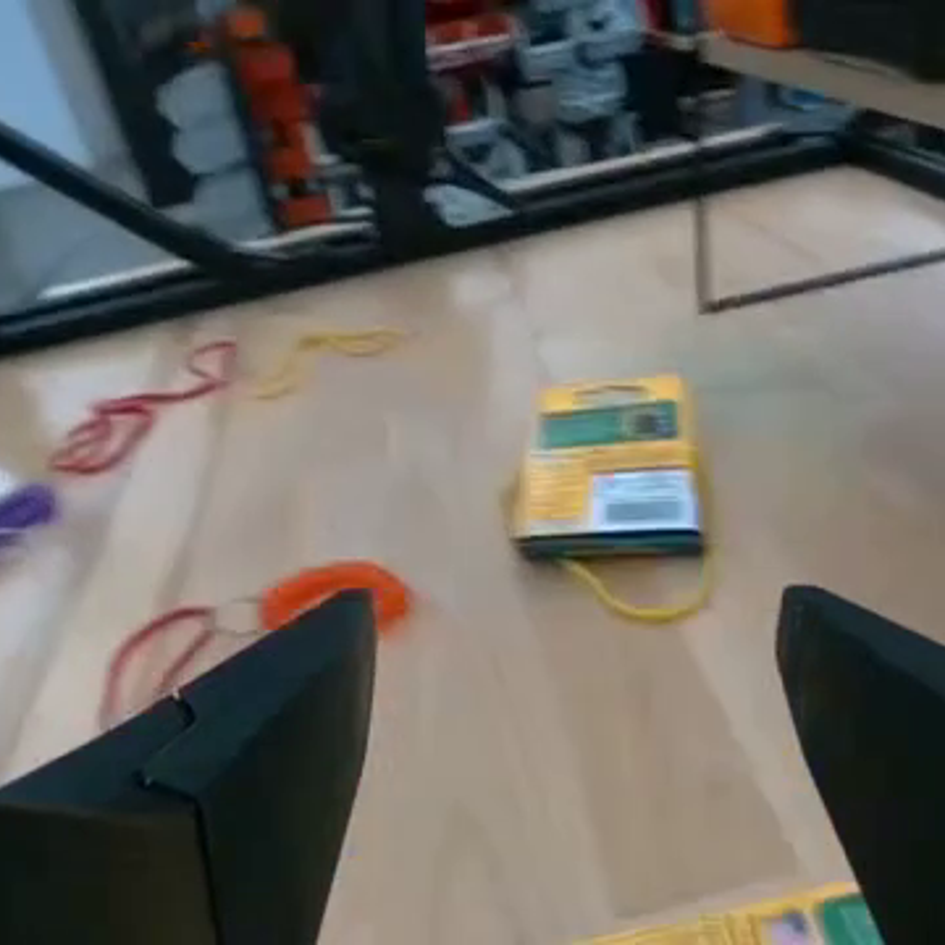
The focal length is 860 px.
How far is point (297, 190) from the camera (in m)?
2.868
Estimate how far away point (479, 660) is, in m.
0.298
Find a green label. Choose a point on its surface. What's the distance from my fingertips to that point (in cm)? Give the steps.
Where the fingertips would meet: at (577, 626), depth ≈ 10.9 cm
Green label: at (636, 421), depth ≈ 38.4 cm
Forward = object depth - fingertip depth = 38.4 - 10.9 = 27.5 cm
Right of the fingertips ≈ 5.3 cm
Down from the fingertips ≈ -4.5 cm
Straight-line distance = √(forward² + right² + down²) = √(27.5² + 5.3² + (-4.5)²) = 28.4 cm
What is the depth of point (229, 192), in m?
2.940
